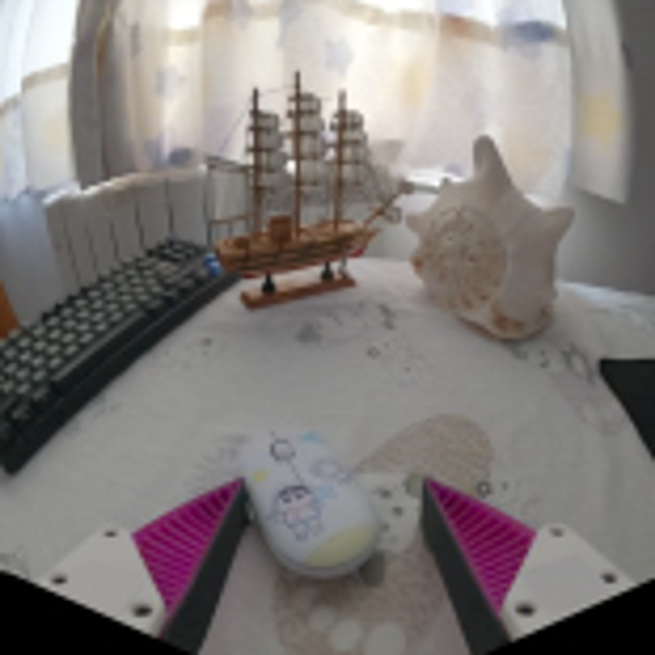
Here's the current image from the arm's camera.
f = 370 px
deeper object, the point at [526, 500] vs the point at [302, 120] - The point at [302, 120].
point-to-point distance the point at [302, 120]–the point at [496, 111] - 39 centimetres.
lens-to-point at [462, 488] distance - 20 centimetres.
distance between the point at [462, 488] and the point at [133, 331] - 29 centimetres.
